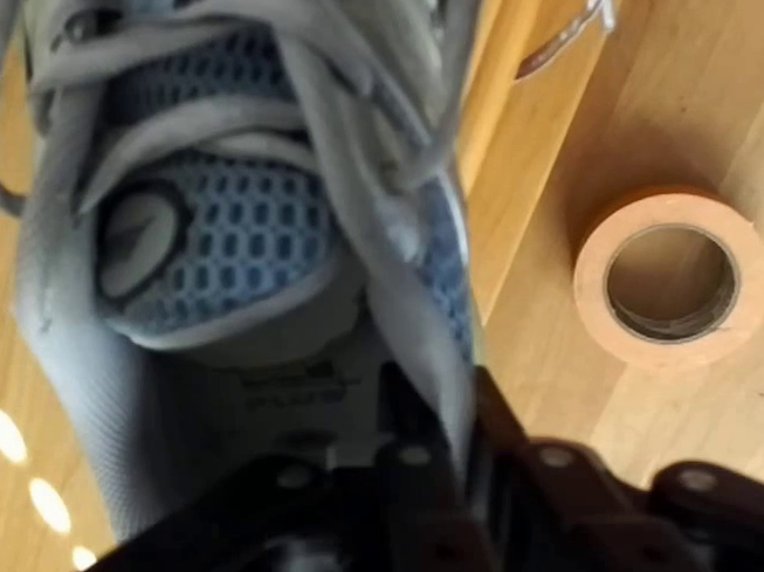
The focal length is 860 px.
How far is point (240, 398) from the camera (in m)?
0.150
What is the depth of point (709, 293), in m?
0.586
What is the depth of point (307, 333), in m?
0.148
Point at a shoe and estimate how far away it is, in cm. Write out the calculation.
Pixel: (245, 253)
Opposite edges: (22, 222), (463, 222)
Apparent span = 463 − 22 = 441 px
Physical span ≈ 7.4 cm
Depth = focal length × physical span / apparent span = 860 × 7.4 / 441 = 14.4 cm
